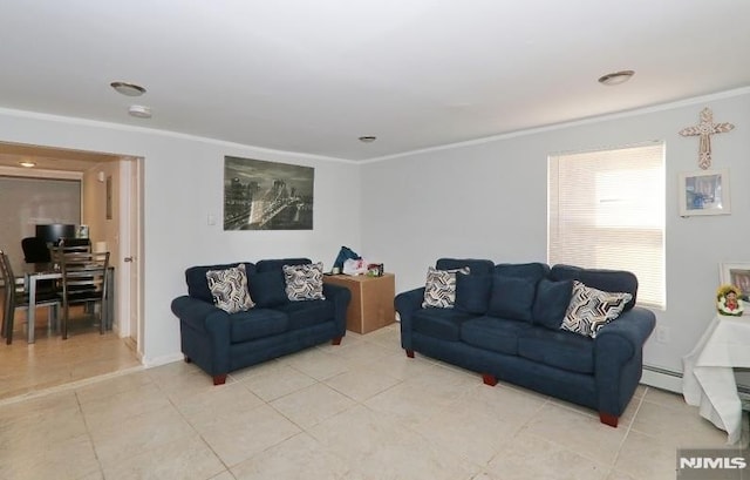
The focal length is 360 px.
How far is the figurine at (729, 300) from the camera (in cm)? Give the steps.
Opposite edges: (729, 284), (729, 316)
Physical size: about 20.5 cm
Size in the image = 316 - 284 = 32 px
Depth = focal length * physical size / size in the image = 360 * 20.5 / 32 = 230.6 cm
